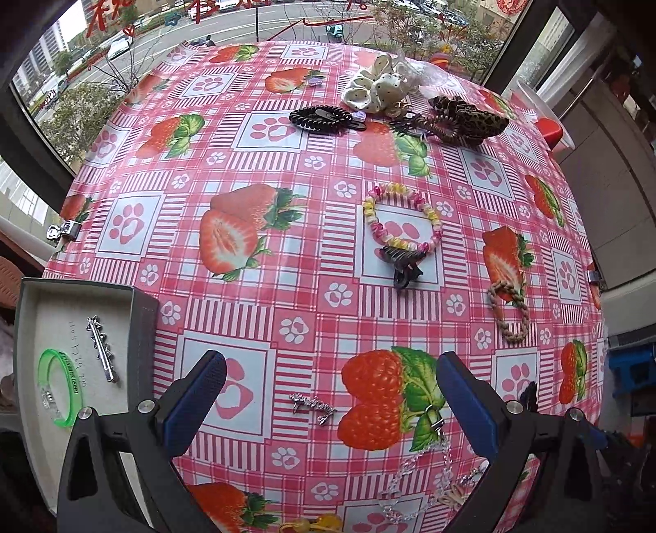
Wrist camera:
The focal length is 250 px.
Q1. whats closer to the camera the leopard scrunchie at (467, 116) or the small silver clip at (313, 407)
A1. The small silver clip is closest.

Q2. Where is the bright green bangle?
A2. It is in the shallow grey box on the left.

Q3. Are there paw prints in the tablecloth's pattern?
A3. Yes, there are.

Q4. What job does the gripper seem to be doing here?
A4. It seems to be sorting hair accessories and jewellery from the table into a tray.

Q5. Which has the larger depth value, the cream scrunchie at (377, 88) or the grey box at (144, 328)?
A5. The cream scrunchie is the farther one.

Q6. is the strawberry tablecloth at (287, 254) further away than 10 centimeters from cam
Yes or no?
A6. yes

